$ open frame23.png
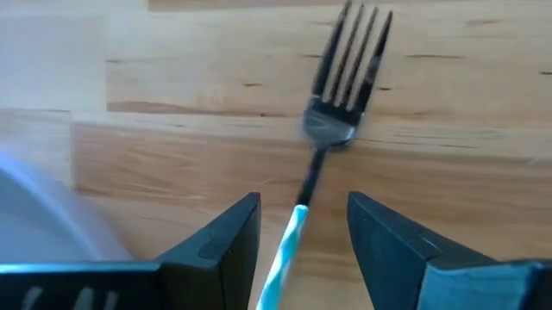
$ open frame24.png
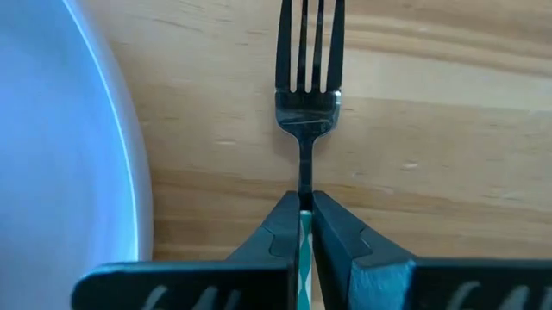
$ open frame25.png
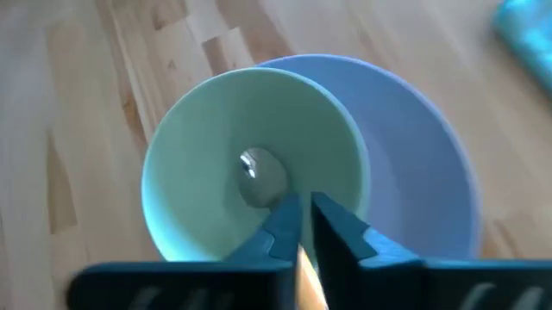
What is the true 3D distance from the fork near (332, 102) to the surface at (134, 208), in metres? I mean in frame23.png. That's roughly 0.117 metres.
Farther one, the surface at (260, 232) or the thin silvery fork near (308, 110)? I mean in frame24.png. Looks like the thin silvery fork near (308, 110).
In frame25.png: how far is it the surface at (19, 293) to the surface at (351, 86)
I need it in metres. I'd say 0.387 metres.
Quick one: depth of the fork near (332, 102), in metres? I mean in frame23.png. 0.121 metres or so.
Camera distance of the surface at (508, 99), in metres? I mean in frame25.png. Looks like 0.254 metres.
